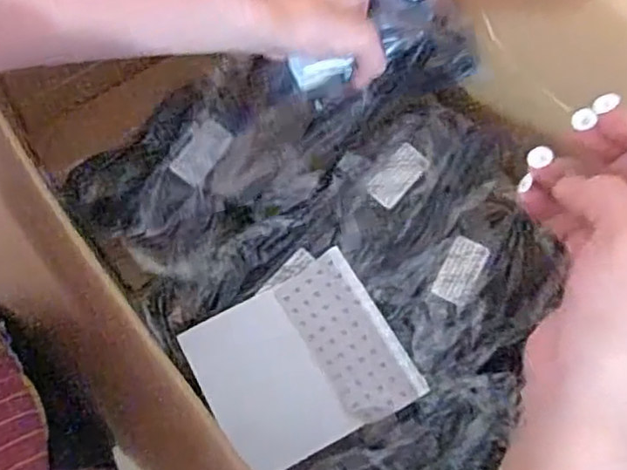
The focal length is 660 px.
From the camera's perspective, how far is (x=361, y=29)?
1.581ft

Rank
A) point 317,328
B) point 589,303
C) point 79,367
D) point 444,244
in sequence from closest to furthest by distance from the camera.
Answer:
point 589,303 < point 79,367 < point 317,328 < point 444,244

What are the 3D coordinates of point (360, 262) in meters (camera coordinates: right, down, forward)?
(0.038, 0.023, 0.566)

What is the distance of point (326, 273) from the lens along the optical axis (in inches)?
20.43

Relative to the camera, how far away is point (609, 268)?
275 mm

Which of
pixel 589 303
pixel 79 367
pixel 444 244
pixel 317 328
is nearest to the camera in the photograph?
pixel 589 303

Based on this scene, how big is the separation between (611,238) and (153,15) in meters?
0.290

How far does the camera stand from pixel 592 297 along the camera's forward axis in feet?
0.915

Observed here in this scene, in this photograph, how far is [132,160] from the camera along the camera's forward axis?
0.557 metres

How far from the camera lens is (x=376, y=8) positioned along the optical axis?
1.749 ft

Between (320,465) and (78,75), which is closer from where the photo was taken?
(320,465)

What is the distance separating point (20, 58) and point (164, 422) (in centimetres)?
23.1

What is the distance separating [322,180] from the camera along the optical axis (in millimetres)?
578

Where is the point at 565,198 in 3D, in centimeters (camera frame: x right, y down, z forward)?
(11.4, -1.8, 31.8)

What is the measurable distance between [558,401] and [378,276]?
291 millimetres

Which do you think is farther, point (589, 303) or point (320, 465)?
point (320, 465)

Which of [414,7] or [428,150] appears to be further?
[428,150]

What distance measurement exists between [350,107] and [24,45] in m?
0.286

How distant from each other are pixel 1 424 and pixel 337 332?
0.872 ft

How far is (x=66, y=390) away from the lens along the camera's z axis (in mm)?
417

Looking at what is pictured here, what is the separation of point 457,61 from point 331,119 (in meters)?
0.125

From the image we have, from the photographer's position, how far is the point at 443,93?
61.4 cm

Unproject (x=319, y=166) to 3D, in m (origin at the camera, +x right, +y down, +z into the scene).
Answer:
(0.004, -0.061, 0.576)
